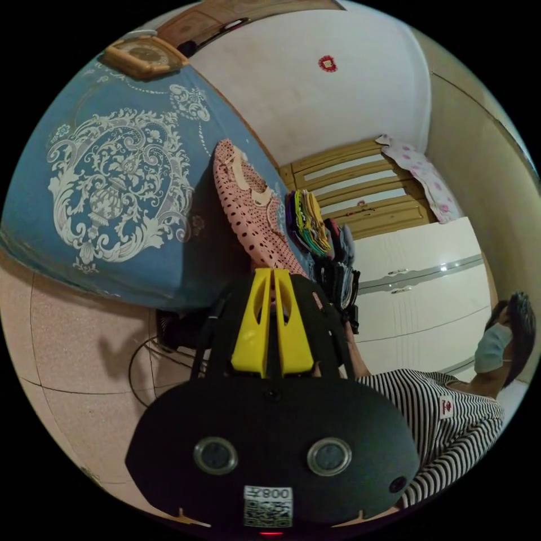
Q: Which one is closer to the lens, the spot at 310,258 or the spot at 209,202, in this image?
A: the spot at 209,202
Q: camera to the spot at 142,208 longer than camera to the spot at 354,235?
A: no
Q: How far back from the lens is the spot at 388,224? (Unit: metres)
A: 1.80m
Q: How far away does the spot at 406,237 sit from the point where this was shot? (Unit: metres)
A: 1.57m
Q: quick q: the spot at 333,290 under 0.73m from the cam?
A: no
